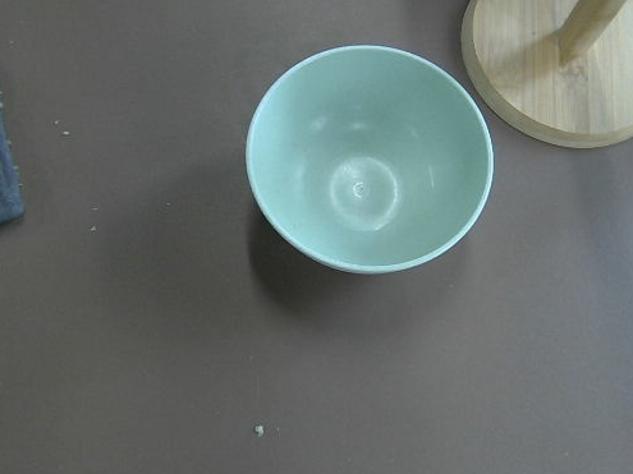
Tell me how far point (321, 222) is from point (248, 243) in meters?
0.048

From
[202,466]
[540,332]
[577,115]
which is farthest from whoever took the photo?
[577,115]

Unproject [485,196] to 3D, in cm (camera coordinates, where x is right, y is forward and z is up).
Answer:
(9.0, 31.1, 2.2)

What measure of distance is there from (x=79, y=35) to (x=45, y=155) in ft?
0.290

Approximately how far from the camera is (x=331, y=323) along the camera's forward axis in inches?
13.71

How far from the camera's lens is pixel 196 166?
0.377 meters

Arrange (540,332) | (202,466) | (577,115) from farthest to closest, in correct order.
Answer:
(577,115)
(540,332)
(202,466)

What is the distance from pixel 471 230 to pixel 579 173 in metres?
0.085

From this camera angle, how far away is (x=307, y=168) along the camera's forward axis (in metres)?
0.357

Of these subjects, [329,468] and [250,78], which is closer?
[329,468]

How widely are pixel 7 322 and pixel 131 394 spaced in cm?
8.4

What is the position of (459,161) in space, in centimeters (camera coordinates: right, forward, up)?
(8.2, 33.7, 4.3)

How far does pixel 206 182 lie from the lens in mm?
374

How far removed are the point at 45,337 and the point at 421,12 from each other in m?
0.321

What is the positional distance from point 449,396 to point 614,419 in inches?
3.82

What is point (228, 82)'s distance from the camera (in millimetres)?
395

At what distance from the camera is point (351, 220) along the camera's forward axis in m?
0.355

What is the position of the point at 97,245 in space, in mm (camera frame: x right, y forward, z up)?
(-131, 361, -5)

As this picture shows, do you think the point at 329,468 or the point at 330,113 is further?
the point at 330,113

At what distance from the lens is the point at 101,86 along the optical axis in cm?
39.3

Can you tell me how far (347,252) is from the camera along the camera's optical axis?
0.330m

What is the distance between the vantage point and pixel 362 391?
33.7 centimetres

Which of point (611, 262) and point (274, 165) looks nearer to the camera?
point (274, 165)
